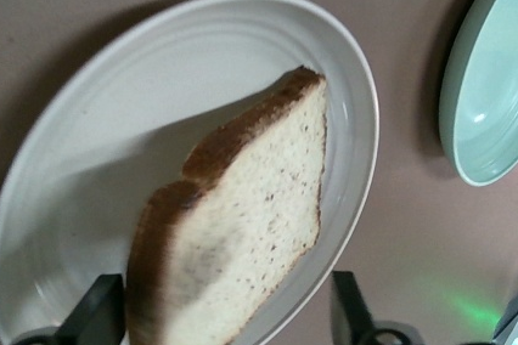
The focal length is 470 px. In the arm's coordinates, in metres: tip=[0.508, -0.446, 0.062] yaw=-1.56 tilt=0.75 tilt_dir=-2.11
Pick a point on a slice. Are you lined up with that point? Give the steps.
Slice: at (232, 237)
Where the gripper would land, going straight down: (212, 275)
Error right in the picture ≈ 0.013 m
Error up in the picture ≈ 0.008 m
Picture right, in the arm's axes = (cos(yaw), sin(yaw)) = (cos(-1.56), sin(-1.56)) = (0.011, -1.000)
Picture up, in the arm's axes = (-sin(yaw), cos(yaw)) = (1.000, 0.011)
Move = error right × picture right + error up × picture up = 0.013 × (0.011, -1.000) + 0.008 × (1.000, 0.011) = (0.008, -0.013) m
Goal = tip + move = (0.508, -0.446) + (0.008, -0.013) = (0.516, -0.459) m
Length of the move = √(0.008² + (-0.013)²) = 0.015 m
Lined up (within 0.02 m)? 0.015 < 0.02, so yes
